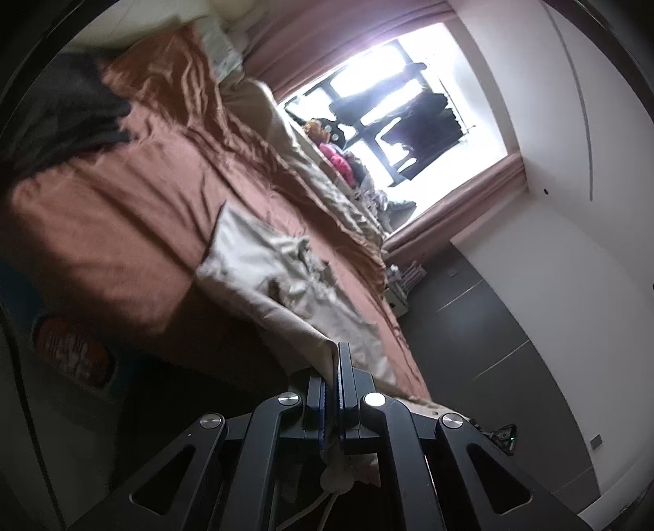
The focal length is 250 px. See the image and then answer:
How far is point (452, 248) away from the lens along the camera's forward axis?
227.9 cm

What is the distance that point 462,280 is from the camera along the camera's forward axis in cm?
202.8

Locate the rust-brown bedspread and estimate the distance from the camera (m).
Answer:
(123, 213), 0.240 m

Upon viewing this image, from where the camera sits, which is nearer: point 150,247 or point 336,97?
point 150,247

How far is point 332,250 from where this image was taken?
1.09m

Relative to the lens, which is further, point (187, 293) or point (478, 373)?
point (478, 373)

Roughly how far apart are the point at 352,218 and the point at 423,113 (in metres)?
1.43

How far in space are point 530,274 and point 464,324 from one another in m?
0.74

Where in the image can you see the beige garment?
(262, 266)

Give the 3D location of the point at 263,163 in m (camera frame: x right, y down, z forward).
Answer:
(-0.260, -0.485, 0.916)

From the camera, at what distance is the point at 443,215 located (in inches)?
79.51

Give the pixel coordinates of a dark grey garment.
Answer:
[70,110]

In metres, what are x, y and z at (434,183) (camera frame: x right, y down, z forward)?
(1.150, -1.075, 2.401)

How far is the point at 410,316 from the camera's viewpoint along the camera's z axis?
2157 millimetres

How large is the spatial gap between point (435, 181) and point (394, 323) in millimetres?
1961

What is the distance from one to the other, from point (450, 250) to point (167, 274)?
8.142 feet

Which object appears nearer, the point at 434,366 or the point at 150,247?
the point at 150,247

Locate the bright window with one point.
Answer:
(368, 70)

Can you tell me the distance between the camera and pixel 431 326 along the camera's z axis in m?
1.97

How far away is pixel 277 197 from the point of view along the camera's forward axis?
90.1 cm

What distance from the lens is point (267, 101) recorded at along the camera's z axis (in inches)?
38.89
